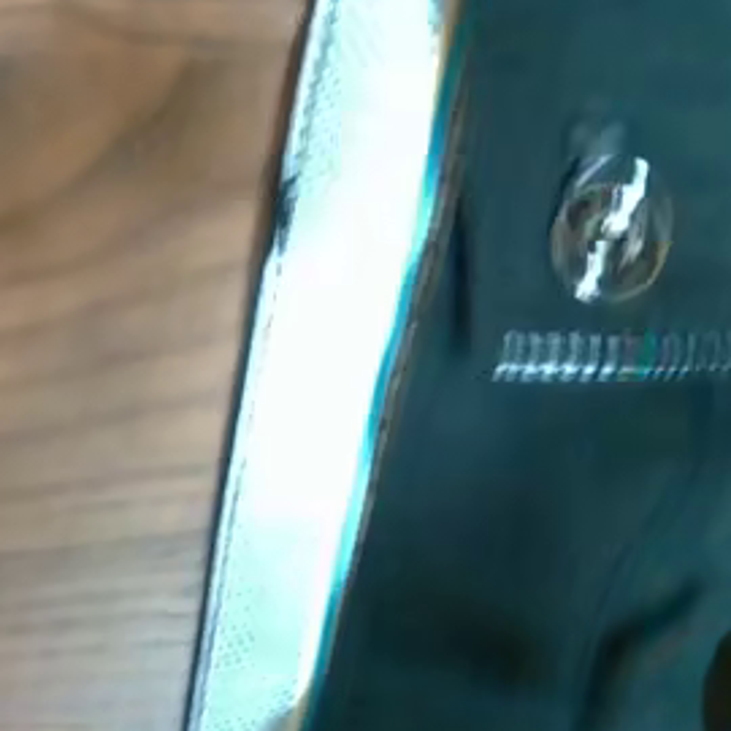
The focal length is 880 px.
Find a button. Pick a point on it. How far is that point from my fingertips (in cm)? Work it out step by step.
Where the fingertips would meet: at (292, 652), depth ≈ 9.5 cm
Button: at (613, 215), depth ≈ 13.5 cm
Forward = object depth − fingertip depth = 13.5 − 9.5 = 4.0 cm
Right of the fingertips ≈ 4.9 cm
Down from the fingertips ≈ -5.3 cm
Total distance = √(forward² + right² + down²) = √(4.0² + 4.9² + (-5.3)²) = 8.3 cm
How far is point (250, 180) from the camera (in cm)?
13.3
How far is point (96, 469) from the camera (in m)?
0.145
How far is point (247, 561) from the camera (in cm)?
14.8
